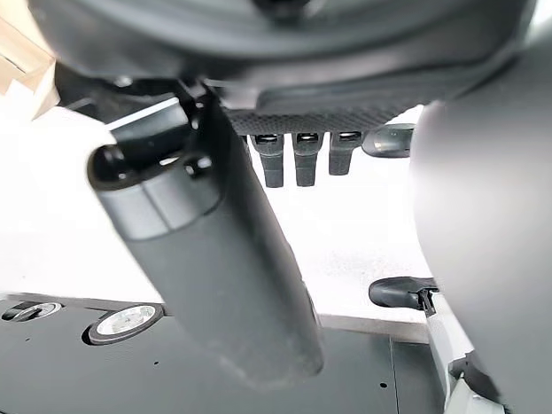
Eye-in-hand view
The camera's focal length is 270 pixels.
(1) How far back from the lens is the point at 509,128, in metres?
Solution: Estimated at 0.086 metres.
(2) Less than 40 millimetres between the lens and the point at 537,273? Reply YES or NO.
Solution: NO
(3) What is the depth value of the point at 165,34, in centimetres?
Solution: It's roughly 4.3 centimetres from the lens.
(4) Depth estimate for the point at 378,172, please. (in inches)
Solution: Approximately 21.2 inches.
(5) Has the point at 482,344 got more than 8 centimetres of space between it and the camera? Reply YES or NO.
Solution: YES
